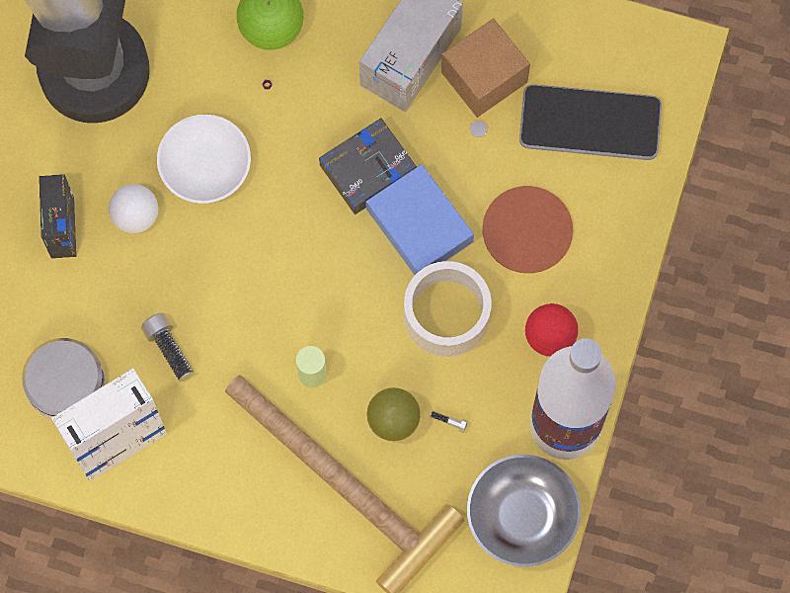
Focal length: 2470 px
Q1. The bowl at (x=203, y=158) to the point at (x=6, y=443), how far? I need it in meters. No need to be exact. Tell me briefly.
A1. My estimate is 0.4 m.

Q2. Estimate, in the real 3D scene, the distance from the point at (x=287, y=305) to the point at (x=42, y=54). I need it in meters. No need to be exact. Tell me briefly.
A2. Around 0.4 m.

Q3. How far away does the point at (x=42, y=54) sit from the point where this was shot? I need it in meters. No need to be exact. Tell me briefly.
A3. About 2.6 m.

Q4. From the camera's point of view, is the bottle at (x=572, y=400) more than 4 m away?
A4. no

